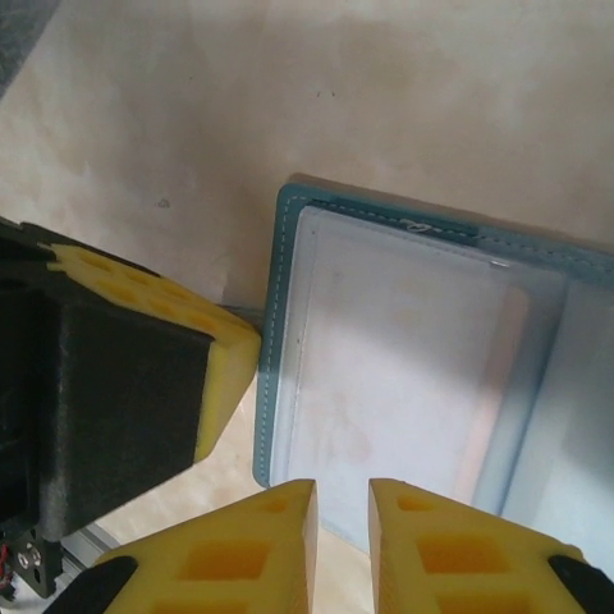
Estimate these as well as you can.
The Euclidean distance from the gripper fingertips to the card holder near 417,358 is 4.4 centimeters.
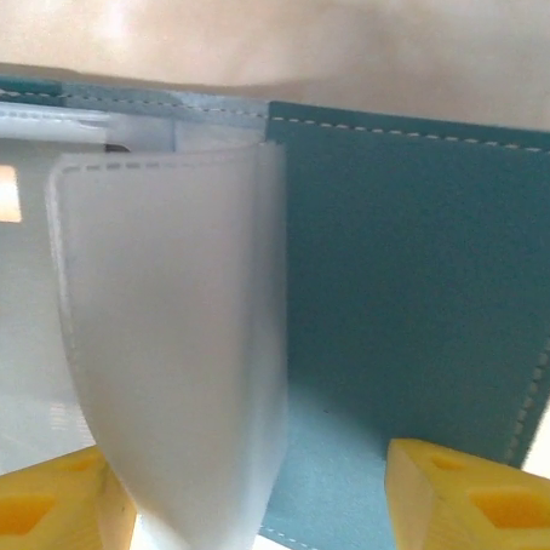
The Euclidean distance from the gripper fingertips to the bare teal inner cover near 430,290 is 4.6 centimeters.
